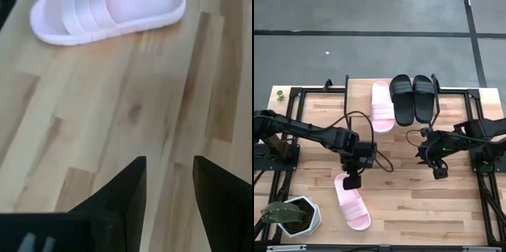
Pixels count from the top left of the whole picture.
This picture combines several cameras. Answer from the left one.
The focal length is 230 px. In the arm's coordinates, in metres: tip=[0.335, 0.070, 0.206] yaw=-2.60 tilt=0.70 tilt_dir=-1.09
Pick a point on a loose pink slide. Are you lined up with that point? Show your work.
Loose pink slide: at (106, 16)
Spot straight below the gripper: (150, 192)
Offset right in the picture: about -0.071 m
Offset up in the picture: about 0.245 m
Picture right, in the arm's axes = (cos(yaw), sin(yaw)) = (cos(-2.60), sin(-2.60)) = (-0.857, -0.516)
Picture up, in the arm's axes = (-sin(yaw), cos(yaw)) = (0.516, -0.857)
Move = offset right * picture right + offset up * picture up = -0.071 * (-0.857, -0.516) + 0.245 * (0.516, -0.857) = (0.187, -0.173) m
Goal = tip + move = (0.335, 0.070) + (0.187, -0.173) = (0.522, -0.103) m
Distance to move = sqrt(0.187^2 + (-0.173)^2) = 0.255 m
Lined up (within 0.02 m)? 0.255 >= 0.02, so no
